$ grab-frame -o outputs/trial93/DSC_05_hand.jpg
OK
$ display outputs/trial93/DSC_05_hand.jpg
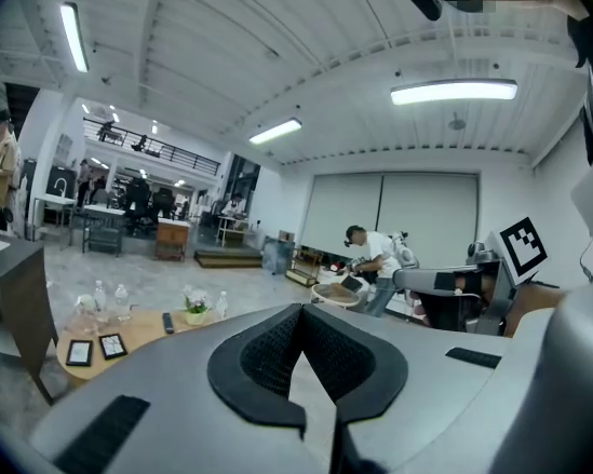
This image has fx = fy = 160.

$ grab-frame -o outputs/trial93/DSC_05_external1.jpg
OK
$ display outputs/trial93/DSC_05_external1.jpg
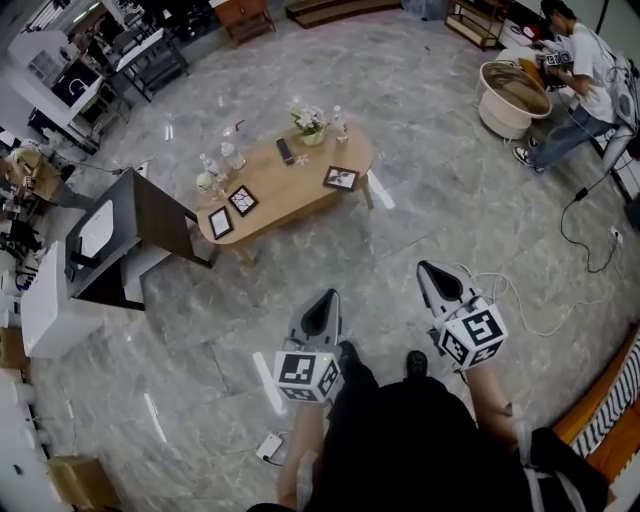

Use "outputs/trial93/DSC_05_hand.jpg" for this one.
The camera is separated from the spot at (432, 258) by two hundred twenty-eight centimetres.
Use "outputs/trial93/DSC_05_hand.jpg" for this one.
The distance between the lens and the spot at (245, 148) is three hundred sixty-nine centimetres.
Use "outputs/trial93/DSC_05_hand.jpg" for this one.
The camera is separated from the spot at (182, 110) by two hundred twenty-eight centimetres.
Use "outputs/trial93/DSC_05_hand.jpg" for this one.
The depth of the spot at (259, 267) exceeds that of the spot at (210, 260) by seventy-six centimetres.
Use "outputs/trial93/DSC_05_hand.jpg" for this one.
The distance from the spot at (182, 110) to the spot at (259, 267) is three hundred eighty-three centimetres.
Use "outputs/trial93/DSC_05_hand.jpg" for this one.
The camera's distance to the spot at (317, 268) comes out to three hundred forty-eight centimetres.
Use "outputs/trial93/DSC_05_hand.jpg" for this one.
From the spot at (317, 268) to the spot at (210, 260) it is two hundred twenty-seven centimetres.
